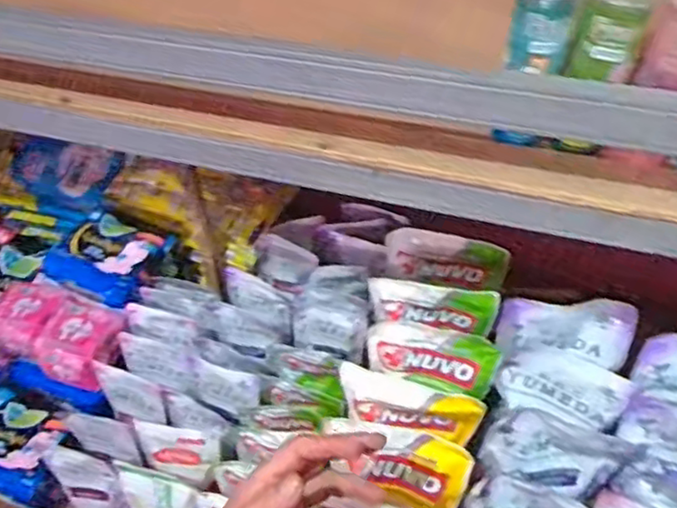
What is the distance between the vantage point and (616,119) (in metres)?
0.429

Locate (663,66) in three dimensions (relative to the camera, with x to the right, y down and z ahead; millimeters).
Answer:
(190, -111, 396)

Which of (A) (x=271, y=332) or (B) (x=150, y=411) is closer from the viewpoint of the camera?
(B) (x=150, y=411)

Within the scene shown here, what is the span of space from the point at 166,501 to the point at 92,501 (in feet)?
0.311

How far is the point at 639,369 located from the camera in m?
0.670

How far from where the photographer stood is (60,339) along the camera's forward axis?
708mm

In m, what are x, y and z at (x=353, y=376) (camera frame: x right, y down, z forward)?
(0.014, 0.117, 0.625)

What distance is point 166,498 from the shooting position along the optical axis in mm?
626

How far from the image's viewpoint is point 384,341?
0.683 meters

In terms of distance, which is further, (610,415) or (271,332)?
(271,332)

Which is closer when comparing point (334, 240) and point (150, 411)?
point (150, 411)

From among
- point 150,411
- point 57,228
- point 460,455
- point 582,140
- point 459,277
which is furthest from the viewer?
point 57,228

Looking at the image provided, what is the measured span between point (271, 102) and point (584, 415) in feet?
1.397

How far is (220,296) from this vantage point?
787 mm

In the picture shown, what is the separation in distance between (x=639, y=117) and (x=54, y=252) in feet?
2.133

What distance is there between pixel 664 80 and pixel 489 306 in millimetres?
322

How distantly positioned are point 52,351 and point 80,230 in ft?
0.525

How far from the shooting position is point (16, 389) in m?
0.745

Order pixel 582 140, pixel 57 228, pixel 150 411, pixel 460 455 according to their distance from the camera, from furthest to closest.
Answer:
pixel 57 228 → pixel 150 411 → pixel 460 455 → pixel 582 140

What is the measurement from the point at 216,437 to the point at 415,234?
30.2cm

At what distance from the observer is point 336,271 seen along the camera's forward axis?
2.596 ft

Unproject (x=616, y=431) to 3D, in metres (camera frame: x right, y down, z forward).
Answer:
(0.263, 0.169, 0.641)

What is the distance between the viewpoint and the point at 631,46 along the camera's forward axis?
0.394 m
